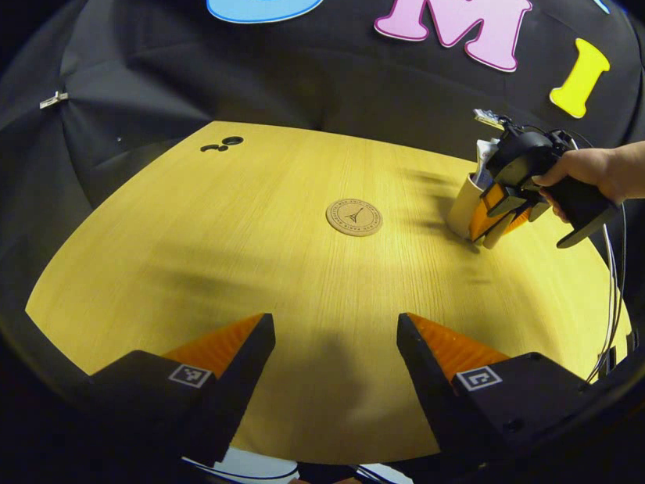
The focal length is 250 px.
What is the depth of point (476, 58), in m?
0.413
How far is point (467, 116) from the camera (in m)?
0.540
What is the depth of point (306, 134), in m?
0.626
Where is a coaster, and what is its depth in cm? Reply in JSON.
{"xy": [352, 215], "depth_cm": 39.4}
